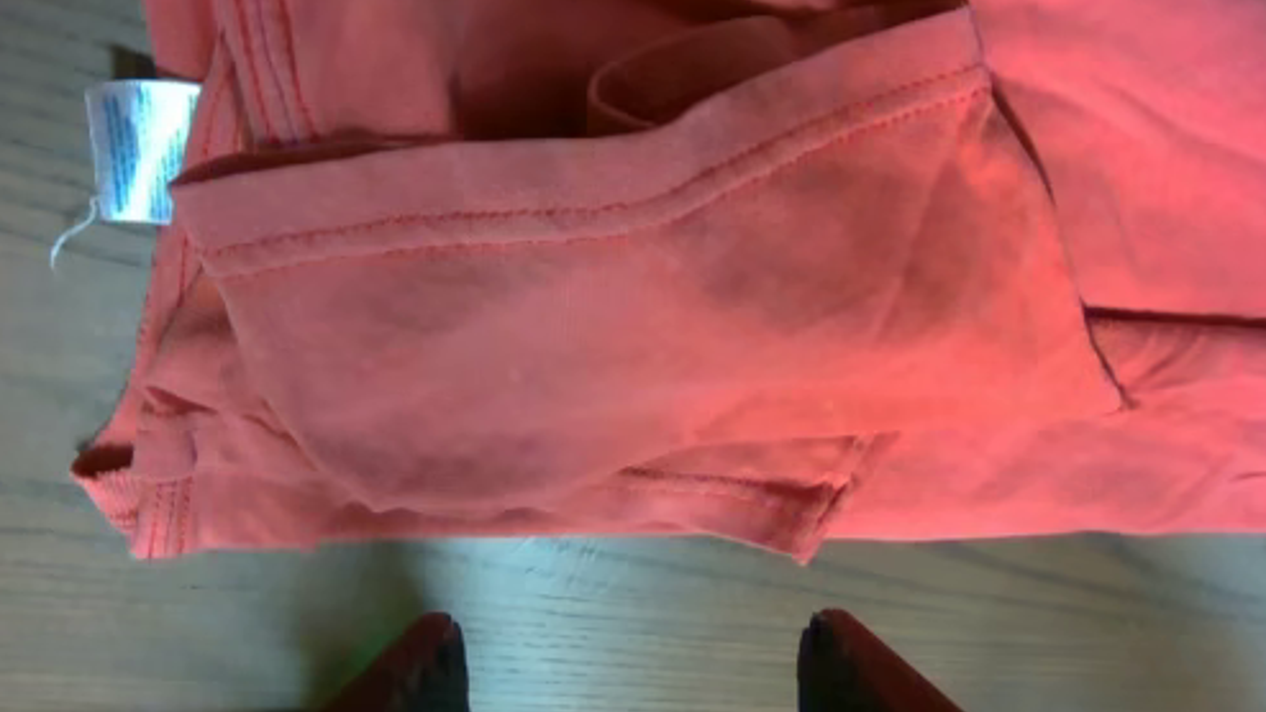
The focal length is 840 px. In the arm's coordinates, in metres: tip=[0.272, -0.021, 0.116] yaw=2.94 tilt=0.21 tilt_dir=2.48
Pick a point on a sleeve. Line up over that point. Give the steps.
Sleeve: at (654, 311)
Where the gripper would land: (544, 279)
Gap right in the picture ≈ 0.024 m
Gap up in the picture ≈ -0.008 m
Picture right, in the arm's axes = (cos(yaw), sin(yaw)) = (cos(2.94), sin(2.94)) = (-0.980, 0.200)
Picture up, in the arm's axes = (-sin(yaw), cos(yaw)) = (-0.200, -0.980)
Move = gap right × picture right + gap up × picture up = 0.024 × (-0.980, 0.200) + (-0.008) × (-0.200, -0.980) = (-0.022, 0.013) m
Goal = tip + move = (0.272, -0.021) + (-0.022, 0.013) = (0.250, -0.008) m
Length of the move = √((-0.022)² + 0.013²) = 0.026 m
Already lined up (within 0.02 m)? 0.026 ≥ 0.02, so no
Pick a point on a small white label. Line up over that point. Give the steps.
Small white label: at (144, 152)
Where the gripper would land: (544, 279)
Gap right in the picture ≈ -0.081 m
Gap up in the picture ≈ 0.023 m
Picture right, in the arm's axes = (cos(yaw), sin(yaw)) = (cos(2.94), sin(2.94)) = (-0.980, 0.200)
Picture up, in the arm's axes = (-sin(yaw), cos(yaw)) = (-0.200, -0.980)
Move = gap right × picture right + gap up × picture up = -0.081 × (-0.980, 0.200) + 0.023 × (-0.200, -0.980) = (0.075, -0.039) m
Goal = tip + move = (0.272, -0.021) + (0.075, -0.039) = (0.347, -0.060) m
Length of the move = √(0.075² + (-0.039)²) = 0.085 m
Already lined up (within 0.02 m)? 0.085 ≥ 0.02, so no
